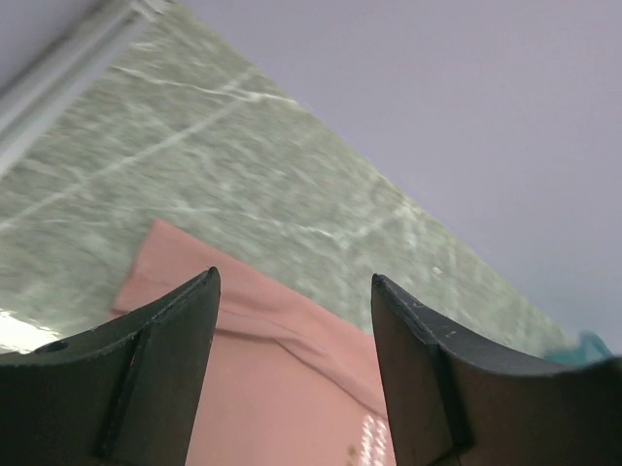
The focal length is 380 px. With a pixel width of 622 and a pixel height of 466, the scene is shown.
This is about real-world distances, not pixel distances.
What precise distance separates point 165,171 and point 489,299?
1.869 ft

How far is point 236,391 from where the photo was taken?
1.124 feet

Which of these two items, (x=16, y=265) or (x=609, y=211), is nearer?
(x=16, y=265)

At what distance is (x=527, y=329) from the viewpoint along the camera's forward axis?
71.4 cm

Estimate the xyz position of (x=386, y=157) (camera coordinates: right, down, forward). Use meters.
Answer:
(0.114, -0.115, 0.564)

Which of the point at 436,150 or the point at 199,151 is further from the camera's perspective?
the point at 436,150

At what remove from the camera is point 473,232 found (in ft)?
2.114

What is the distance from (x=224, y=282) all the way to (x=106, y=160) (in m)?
0.152

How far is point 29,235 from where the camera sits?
286 millimetres

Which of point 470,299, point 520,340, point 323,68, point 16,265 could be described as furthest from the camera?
point 520,340

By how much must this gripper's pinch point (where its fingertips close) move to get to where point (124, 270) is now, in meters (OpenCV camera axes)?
(-0.150, 0.012, 0.171)

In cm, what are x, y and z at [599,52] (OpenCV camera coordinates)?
(28.7, -18.1, 37.4)

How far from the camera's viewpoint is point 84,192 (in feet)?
1.046

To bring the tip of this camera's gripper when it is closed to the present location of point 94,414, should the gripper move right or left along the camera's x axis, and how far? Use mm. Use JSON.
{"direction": "left", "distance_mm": 32}

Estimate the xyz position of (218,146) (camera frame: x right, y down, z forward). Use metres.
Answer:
(-0.100, -0.098, 0.416)

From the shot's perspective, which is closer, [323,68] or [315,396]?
[315,396]

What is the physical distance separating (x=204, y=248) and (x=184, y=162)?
93mm

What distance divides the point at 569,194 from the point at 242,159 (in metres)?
0.448

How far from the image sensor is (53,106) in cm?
32.8

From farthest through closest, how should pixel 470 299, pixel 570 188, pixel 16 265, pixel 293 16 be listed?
pixel 470 299
pixel 570 188
pixel 293 16
pixel 16 265

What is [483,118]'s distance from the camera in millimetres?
467

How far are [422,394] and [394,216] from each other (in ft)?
1.639

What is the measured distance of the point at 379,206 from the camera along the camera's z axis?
0.554m

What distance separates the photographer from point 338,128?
543 mm

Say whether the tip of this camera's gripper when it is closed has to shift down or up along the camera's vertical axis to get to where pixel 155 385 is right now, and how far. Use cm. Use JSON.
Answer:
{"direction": "down", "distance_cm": 1.8}

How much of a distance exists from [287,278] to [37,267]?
8.92 inches

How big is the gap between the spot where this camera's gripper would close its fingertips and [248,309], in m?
0.235
